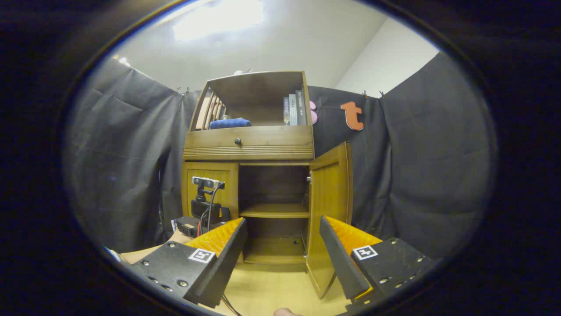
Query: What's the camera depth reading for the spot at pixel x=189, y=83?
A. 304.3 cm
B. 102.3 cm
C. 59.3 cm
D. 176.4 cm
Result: D. 176.4 cm
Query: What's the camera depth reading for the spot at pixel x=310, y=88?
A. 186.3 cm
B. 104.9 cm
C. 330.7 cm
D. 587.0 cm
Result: B. 104.9 cm
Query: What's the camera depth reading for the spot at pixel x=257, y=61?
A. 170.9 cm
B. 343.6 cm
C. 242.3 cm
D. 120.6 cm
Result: A. 170.9 cm
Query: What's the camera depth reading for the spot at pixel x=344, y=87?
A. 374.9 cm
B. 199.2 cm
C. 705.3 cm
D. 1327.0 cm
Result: B. 199.2 cm
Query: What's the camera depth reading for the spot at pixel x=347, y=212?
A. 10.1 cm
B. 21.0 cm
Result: B. 21.0 cm
